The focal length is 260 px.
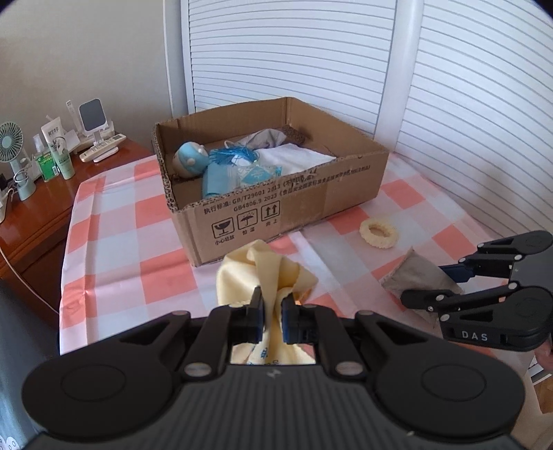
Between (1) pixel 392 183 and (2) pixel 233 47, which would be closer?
(1) pixel 392 183

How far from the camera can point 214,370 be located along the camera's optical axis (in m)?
0.059

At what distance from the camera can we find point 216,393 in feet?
0.164

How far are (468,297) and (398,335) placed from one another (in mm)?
118

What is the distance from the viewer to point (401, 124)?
1.442 ft

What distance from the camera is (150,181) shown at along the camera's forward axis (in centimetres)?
36.0

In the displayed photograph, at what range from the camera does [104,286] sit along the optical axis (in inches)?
8.88

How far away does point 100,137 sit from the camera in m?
0.562

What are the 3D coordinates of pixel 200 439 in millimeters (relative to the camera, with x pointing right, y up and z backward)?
(-14, -40, -36)

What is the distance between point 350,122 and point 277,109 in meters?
0.210

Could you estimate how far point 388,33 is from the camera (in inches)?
14.33

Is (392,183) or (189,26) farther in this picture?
(189,26)

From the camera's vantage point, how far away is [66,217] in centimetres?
39.4

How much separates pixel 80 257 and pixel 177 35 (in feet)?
2.906

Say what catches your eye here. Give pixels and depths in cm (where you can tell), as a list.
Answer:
- pale yellow cloth (263,267): 14.6 cm
- wooden nightstand (31,215)

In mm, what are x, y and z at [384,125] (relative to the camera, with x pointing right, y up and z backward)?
(226, 219, -461)

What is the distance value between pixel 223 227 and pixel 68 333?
202 millimetres

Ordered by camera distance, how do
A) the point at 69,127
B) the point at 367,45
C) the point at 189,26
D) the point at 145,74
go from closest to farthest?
1. the point at 367,45
2. the point at 69,127
3. the point at 189,26
4. the point at 145,74
